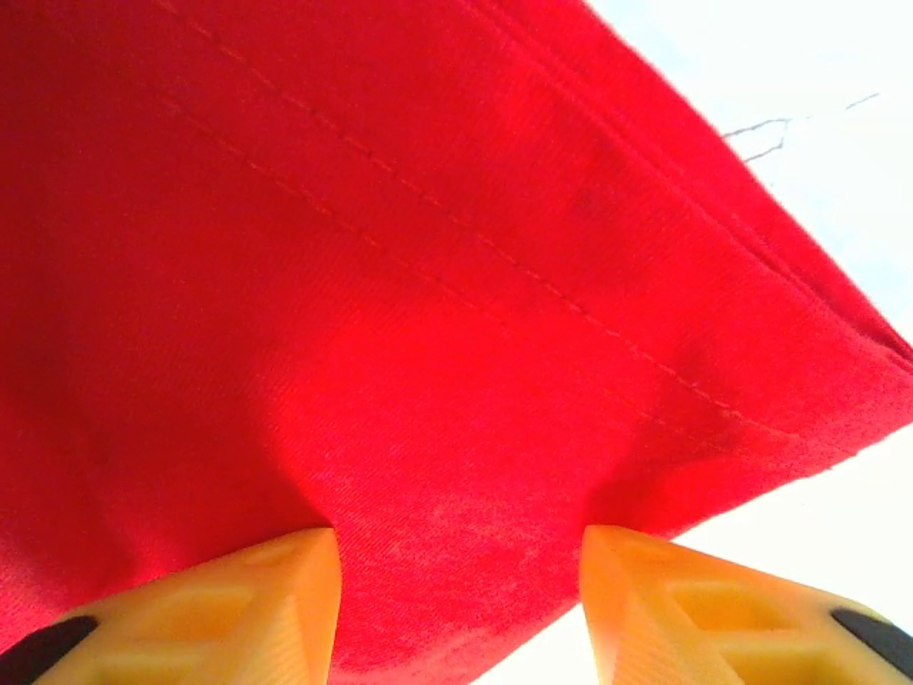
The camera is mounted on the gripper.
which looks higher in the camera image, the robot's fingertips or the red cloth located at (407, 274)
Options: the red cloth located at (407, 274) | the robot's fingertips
the red cloth located at (407, 274)
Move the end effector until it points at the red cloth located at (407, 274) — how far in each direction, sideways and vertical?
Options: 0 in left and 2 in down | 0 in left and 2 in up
0 in left and 2 in up
